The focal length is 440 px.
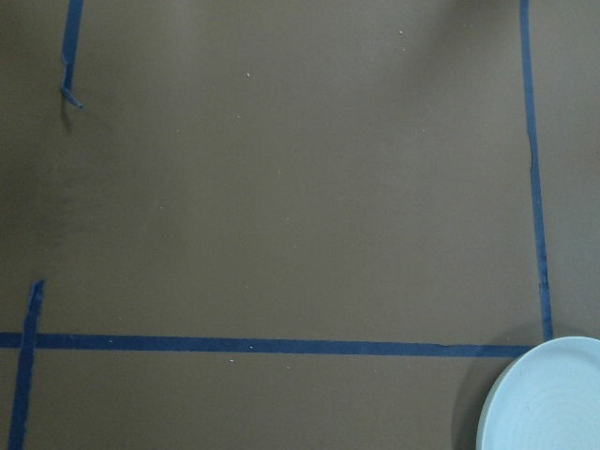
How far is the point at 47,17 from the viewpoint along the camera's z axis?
0.33 metres

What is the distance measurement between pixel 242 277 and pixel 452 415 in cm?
19.8

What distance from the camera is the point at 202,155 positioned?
33.5 centimetres

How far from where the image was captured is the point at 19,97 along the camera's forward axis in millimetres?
313

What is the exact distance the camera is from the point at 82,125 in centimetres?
31.9

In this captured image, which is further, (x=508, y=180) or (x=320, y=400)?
(x=508, y=180)

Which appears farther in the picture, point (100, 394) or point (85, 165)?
point (85, 165)

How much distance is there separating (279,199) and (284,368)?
12.8 cm

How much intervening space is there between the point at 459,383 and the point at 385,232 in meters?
0.14

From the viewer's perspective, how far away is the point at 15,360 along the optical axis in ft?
0.94

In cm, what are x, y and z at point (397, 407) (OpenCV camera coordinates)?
(7.4, 13.8, 33.5)

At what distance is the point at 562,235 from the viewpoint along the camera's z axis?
0.40 metres

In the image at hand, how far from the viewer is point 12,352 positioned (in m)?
0.28

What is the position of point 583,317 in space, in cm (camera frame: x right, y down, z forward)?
(25.1, 8.0, 38.5)

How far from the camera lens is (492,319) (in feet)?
1.20

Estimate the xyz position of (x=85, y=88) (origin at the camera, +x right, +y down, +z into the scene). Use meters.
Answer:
(-0.160, -0.104, 0.324)

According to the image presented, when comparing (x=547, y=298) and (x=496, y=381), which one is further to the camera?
(x=547, y=298)

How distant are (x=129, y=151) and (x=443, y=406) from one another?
31.1cm

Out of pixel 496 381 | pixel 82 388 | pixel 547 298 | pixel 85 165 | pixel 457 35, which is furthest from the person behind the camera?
pixel 457 35

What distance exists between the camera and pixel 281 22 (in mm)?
368

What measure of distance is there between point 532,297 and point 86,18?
429 mm

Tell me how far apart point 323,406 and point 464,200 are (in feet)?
0.68

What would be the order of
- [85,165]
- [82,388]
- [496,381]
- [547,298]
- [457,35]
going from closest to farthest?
1. [82,388]
2. [85,165]
3. [496,381]
4. [547,298]
5. [457,35]
